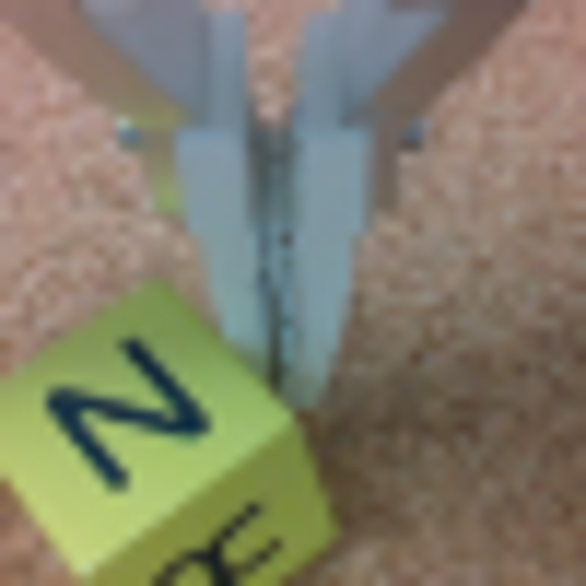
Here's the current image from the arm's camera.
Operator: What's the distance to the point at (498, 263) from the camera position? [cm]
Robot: Roughly 21.3 cm from the viewpoint.
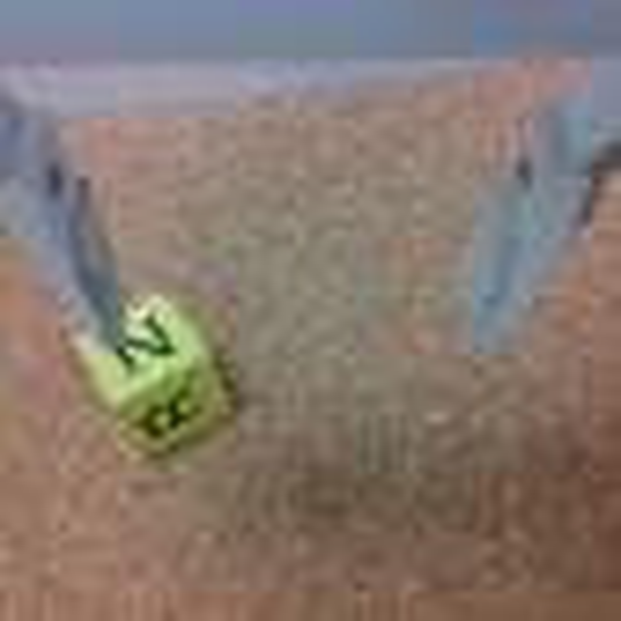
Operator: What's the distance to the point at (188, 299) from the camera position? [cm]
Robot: Roughly 30.7 cm from the viewpoint.
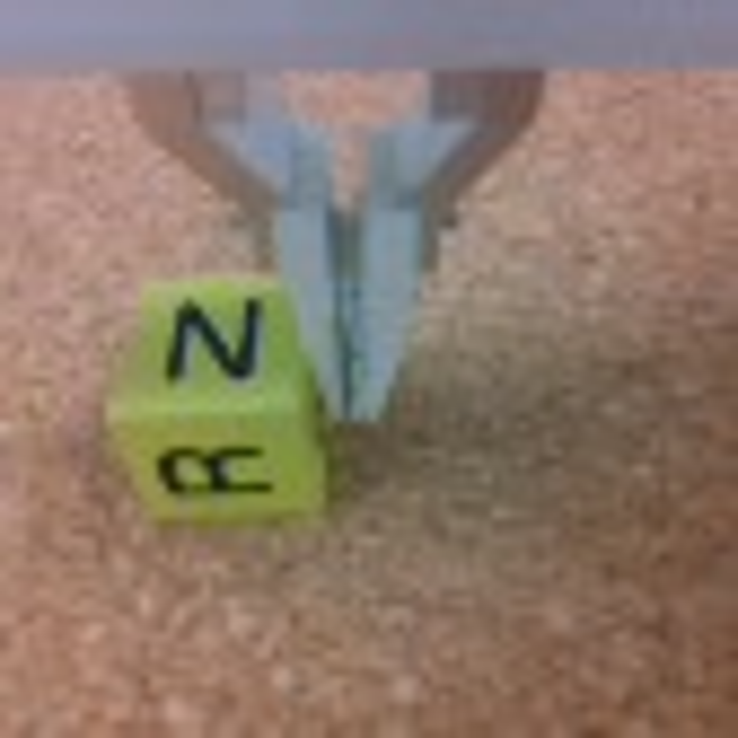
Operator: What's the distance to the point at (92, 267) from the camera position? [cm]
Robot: Roughly 23.7 cm from the viewpoint.
